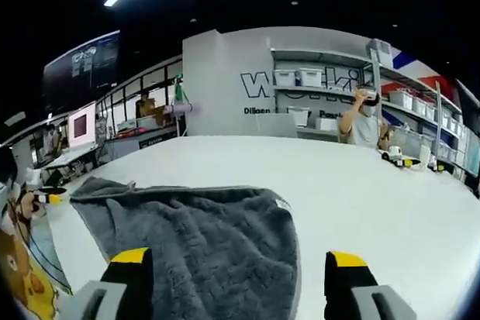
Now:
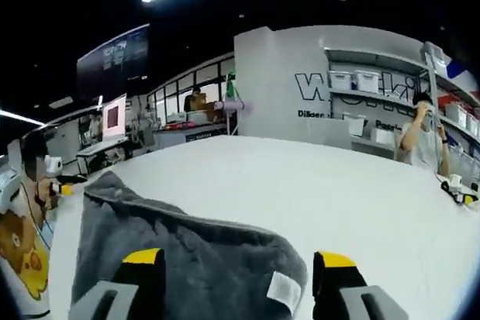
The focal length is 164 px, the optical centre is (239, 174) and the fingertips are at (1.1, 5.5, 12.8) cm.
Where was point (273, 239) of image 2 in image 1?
[264, 190]
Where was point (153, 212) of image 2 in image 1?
[166, 193]
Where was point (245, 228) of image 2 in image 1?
[243, 188]
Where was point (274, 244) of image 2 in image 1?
[265, 192]
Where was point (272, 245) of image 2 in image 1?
[264, 193]
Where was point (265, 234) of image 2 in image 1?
[257, 189]
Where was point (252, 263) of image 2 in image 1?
[255, 206]
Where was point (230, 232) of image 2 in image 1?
[235, 192]
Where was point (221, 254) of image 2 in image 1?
[231, 210]
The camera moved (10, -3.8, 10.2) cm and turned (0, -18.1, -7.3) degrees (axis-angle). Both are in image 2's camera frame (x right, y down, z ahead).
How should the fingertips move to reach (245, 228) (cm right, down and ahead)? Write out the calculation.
Match in image 1: (243, 188)
Lens distortion: small
Corrected for the turn = (243, 188) rotated by (0, 18.1, 7.3) degrees = (295, 193)
Shift in x = 295 − 245 = 50 px
Pixels from centre = 295 − 239 = 56 px
Depth = (focal length × move right − pixels from centre × move ahead) ÷ shift = (164 × 10 − 56 × 10.2) ÷ 50 = (1640 − 571.2) ÷ 50 = 1068.8 ÷ 50 = 21.4 cm
Right of the camera ≈ 0.8 cm
Down from the camera ≈ 7.3 cm
Offset = (right, down, depth) − fingertips = (0.8, 7.3, 21.4) − (1.1, 5.5, 12.8) = (-0.3, 1.8, 8.6) cm
Would closing now pinch that exact spot? no
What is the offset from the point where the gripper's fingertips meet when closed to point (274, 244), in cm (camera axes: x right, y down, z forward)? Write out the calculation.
Match in image 1: (265, 192)
Lens distortion: small
Corrected for the turn = (265, 192) rotated by (0, 18.1, 7.3) degrees = (320, 201)
Shift in x = 320 − 274 = 46 px
Pixels from centre = 320 − 239 = 81 px
Depth = (focal length × move right − pixels from centre × move ahead) ÷ shift = (164 × 10 − 81 × 10.2) ÷ 46 = (1640 − 826.2) ÷ 46 = 813.8 ÷ 46 = 17.7 cm
Right of the camera ≈ 4.1 cm
Down from the camera ≈ 8.2 cm
Offset = (right, down, depth) − fingertips = (4.1, 8.2, 17.7) − (1.1, 5.5, 12.8) = (3.0, 2.7, 4.9) cm
Would closing now pinch that exact spot? no
